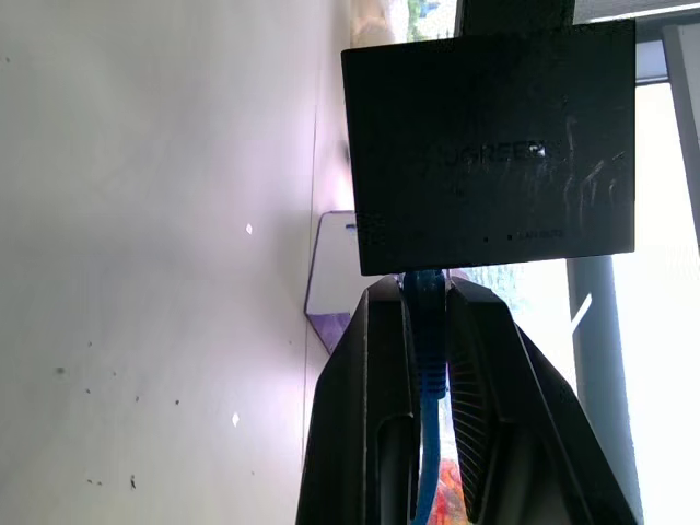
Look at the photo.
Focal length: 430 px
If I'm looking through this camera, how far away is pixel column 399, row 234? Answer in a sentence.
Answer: The distance from the camera to pixel column 399, row 234 comes out to 0.082 m.
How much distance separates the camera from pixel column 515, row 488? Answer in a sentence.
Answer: The camera depth at pixel column 515, row 488 is 0.062 m.
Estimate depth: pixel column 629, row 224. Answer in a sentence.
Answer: The picture puts pixel column 629, row 224 at a depth of 0.079 m.
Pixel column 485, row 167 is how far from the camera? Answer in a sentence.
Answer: In camera coordinates, pixel column 485, row 167 has a depth of 0.080 m.
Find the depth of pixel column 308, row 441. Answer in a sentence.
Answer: The estimated depth of pixel column 308, row 441 from the camera is 0.060 m.
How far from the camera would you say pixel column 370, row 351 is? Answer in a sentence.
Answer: Pixel column 370, row 351 appears at a camera distance of 0.072 m.
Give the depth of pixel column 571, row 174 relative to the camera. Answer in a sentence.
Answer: As far as I can tell, pixel column 571, row 174 is 0.079 m from the camera.
